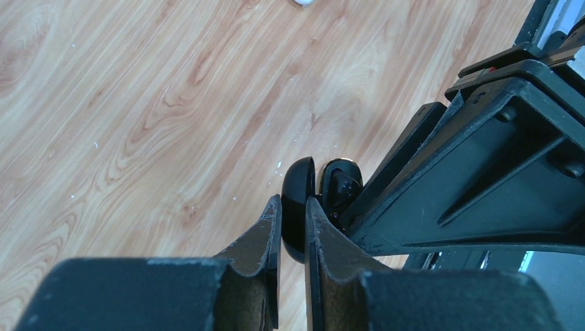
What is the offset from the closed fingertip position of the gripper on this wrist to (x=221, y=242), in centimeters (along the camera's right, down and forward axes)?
(-9.2, 7.3, 21.4)

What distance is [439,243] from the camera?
0.385 feet

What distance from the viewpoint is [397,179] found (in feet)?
0.376

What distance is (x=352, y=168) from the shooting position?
0.500 feet

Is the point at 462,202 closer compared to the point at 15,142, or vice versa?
the point at 462,202

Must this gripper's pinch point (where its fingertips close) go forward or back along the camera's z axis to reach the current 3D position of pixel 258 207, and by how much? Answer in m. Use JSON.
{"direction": "forward", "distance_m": 0.225}

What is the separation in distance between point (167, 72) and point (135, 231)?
19.8 centimetres

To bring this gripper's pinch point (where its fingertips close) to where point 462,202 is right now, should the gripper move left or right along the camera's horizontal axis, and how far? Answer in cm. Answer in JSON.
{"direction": "right", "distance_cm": 6.3}

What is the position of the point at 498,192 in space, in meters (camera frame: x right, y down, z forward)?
(0.074, 0.009, 0.109)

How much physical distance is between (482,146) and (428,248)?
0.144 ft

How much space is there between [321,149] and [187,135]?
0.172m

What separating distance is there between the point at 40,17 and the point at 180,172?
0.824 ft

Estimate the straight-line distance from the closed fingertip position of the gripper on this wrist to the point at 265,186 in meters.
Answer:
0.233

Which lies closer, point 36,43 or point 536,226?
point 536,226

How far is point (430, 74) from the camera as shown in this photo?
0.434 m

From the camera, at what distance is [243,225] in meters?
0.369

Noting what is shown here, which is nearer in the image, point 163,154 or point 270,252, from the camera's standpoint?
point 270,252

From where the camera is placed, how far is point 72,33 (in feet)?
1.182

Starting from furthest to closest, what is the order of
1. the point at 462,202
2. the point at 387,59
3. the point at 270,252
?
1. the point at 387,59
2. the point at 462,202
3. the point at 270,252

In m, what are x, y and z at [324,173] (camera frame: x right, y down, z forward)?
(0.014, 0.003, 0.154)

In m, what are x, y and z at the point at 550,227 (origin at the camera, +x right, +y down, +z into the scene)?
(0.096, 0.023, 0.112)

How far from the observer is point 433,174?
10.9 cm

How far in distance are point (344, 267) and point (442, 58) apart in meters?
0.460

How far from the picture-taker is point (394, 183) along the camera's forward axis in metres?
0.115

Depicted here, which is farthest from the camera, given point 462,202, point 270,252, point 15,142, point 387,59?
point 387,59

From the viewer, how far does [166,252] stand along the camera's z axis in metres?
0.352

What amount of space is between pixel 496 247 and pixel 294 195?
0.084 meters
